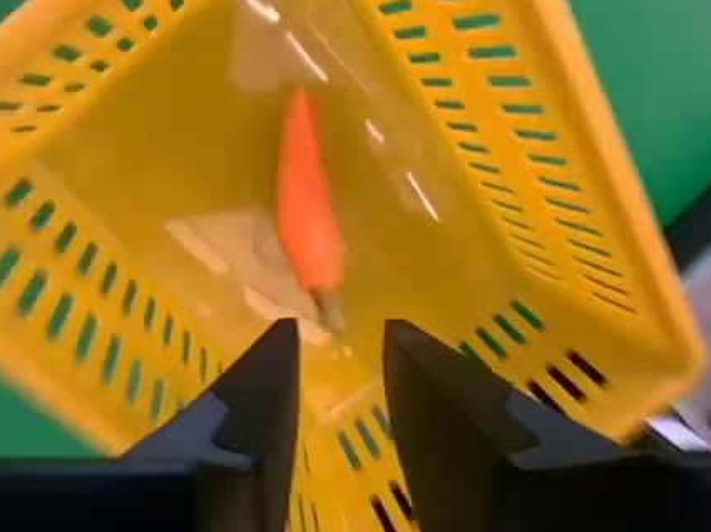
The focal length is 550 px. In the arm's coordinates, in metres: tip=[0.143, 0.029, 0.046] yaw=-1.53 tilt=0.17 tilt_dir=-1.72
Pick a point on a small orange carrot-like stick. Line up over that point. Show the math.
Small orange carrot-like stick: at (310, 236)
Where the gripper would land: (313, 266)
Error right in the image ≈ -0.002 m
Error up in the image ≈ 0.009 m
Image right, in the arm's axes = (cos(yaw), sin(yaw)) = (cos(-1.53), sin(-1.53)) = (0.041, -0.999)
Image up, in the arm's axes = (-sin(yaw), cos(yaw)) = (0.999, 0.041)
Move = error right × image right + error up × image up = -0.002 × (0.041, -0.999) + 0.009 × (0.999, 0.041) = (0.009, 0.002) m
Goal = tip + move = (0.143, 0.029) + (0.009, 0.002) = (0.152, 0.031) m
Distance to move = √(0.009² + 0.002²) = 0.009 m
Already lined up (within 0.02 m)? 0.009 < 0.02, so yes
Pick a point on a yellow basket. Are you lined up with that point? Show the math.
Yellow basket: at (46, 206)
Where the gripper would land: (313, 266)
Error right in the image ≈ -0.067 m
Error up in the image ≈ 0.020 m
Image right, in the arm's axes = (cos(yaw), sin(yaw)) = (cos(-1.53), sin(-1.53)) = (0.041, -0.999)
Image up, in the arm's axes = (-sin(yaw), cos(yaw)) = (0.999, 0.041)
Move = error right × image right + error up × image up = -0.067 × (0.041, -0.999) + 0.020 × (0.999, 0.041) = (0.017, 0.068) m
Goal = tip + move = (0.143, 0.029) + (0.017, 0.068) = (0.160, 0.097) m
Distance to move = √(0.017² + 0.068²) = 0.070 m
Lined up (within 0.02 m)? 0.070 ≥ 0.02, so no
